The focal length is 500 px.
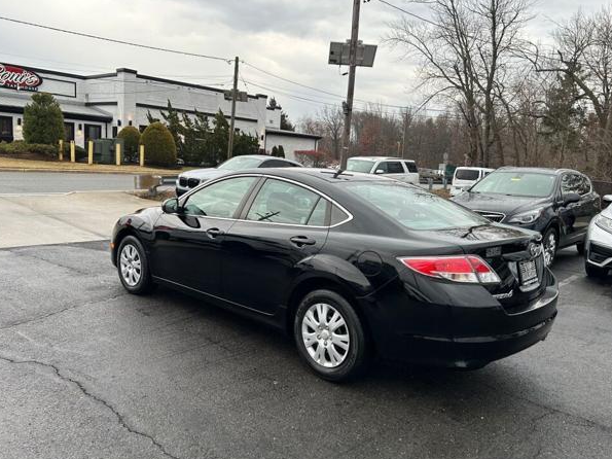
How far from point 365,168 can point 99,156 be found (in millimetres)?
20587

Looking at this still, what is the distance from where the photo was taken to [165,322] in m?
4.57

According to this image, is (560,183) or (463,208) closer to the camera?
(463,208)

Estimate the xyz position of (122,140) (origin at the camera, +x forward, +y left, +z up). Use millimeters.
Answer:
(30732, 11226, 5458)

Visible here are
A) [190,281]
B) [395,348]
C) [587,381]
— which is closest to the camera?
[395,348]

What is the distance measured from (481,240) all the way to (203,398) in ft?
6.95

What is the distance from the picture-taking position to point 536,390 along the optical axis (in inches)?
140

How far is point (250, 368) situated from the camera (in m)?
3.71

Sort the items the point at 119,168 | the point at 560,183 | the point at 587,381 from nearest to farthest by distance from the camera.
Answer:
the point at 587,381 < the point at 560,183 < the point at 119,168

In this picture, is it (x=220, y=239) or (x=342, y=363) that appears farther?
(x=220, y=239)

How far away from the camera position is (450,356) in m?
3.07

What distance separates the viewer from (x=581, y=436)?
9.76ft

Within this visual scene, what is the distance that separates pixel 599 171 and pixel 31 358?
24.6 meters

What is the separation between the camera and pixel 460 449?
279cm

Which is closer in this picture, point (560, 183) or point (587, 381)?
point (587, 381)

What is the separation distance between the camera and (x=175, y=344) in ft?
13.4

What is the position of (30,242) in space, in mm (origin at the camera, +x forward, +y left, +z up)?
(7919, 4336, -202)

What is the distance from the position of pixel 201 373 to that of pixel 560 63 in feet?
90.7

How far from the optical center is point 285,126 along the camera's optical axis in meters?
63.8

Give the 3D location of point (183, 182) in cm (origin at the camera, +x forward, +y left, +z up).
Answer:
(1235, 302, 116)

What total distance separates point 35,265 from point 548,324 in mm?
5995

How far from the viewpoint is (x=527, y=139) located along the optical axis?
28.5m

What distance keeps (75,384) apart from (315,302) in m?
1.69
